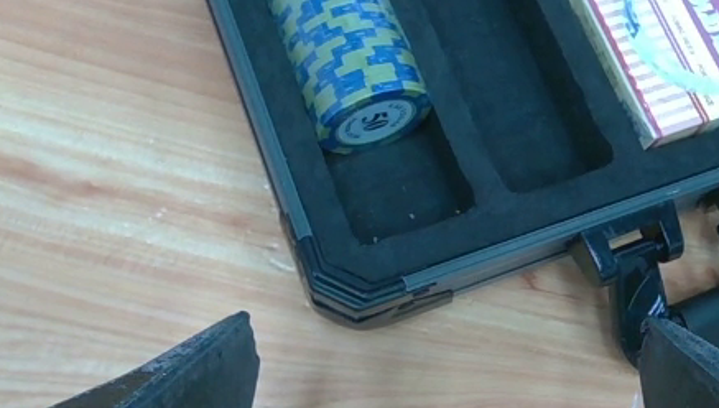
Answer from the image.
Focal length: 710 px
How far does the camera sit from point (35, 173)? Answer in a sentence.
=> The camera's distance to point (35, 173) comes out to 11.0 inches.
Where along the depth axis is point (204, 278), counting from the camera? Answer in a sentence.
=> Point (204, 278) appears at a camera distance of 10.5 inches.
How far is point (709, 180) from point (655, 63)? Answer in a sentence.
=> Between point (709, 180) and point (655, 63), the distance is 1.7 inches.
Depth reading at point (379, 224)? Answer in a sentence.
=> The distance from the camera to point (379, 224) is 9.7 inches.
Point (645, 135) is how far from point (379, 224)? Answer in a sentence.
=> Between point (379, 224) and point (645, 135), the distance is 3.8 inches.
